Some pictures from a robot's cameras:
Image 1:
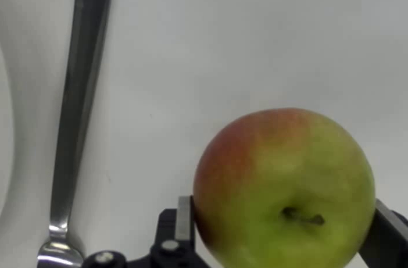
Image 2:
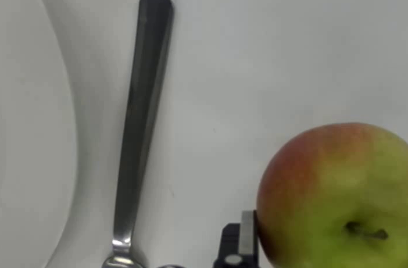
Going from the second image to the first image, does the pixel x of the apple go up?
No
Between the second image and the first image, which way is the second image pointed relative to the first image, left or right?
Left
